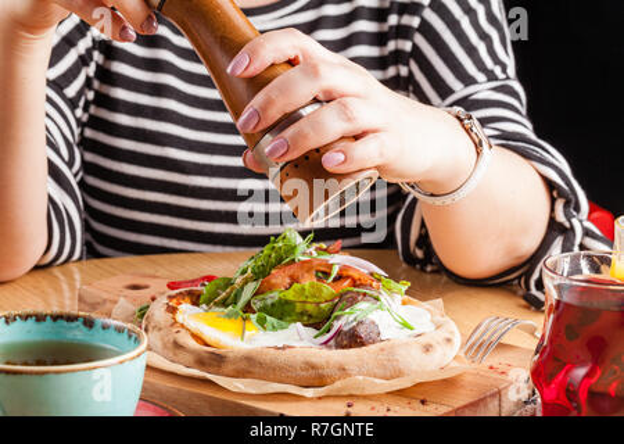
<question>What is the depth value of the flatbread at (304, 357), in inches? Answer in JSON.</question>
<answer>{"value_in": 29.6}</answer>
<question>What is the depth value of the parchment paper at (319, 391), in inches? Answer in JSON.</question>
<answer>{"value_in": 28.9}</answer>
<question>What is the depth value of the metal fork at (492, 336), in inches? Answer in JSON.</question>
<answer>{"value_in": 31.6}</answer>
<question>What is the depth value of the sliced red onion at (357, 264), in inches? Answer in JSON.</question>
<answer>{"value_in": 35.0}</answer>
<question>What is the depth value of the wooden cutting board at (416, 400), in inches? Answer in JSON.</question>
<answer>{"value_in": 29.1}</answer>
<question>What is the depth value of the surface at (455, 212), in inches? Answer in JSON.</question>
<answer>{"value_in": 38.4}</answer>
